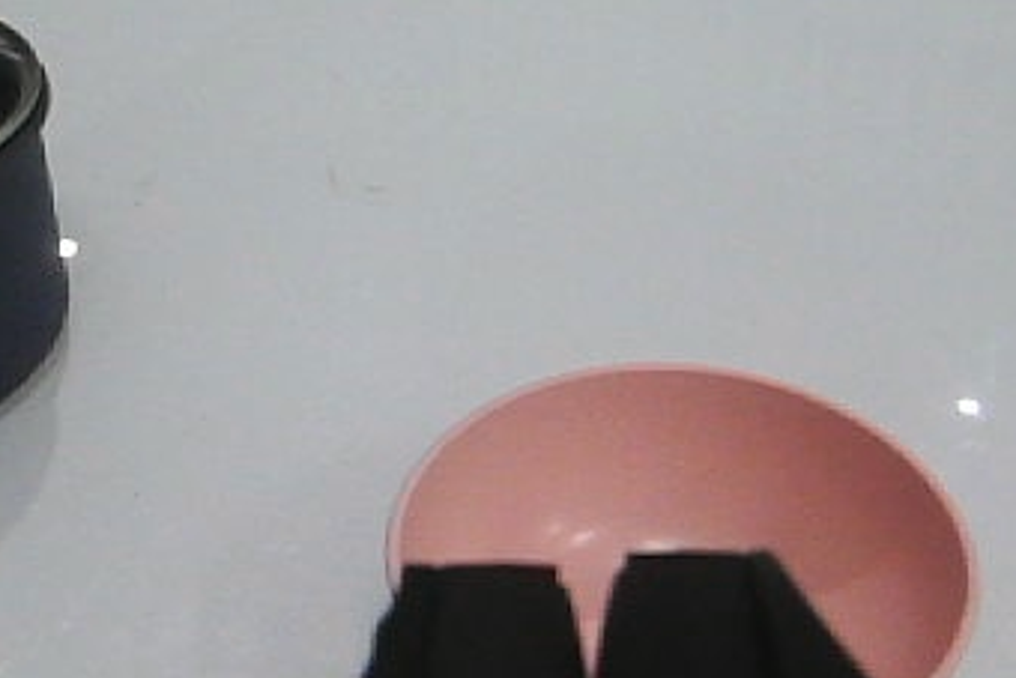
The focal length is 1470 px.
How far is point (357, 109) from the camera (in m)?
0.653
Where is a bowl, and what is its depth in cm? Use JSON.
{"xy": [587, 467], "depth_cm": 39.6}
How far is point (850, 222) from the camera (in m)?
0.578
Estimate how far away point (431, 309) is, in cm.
51.9
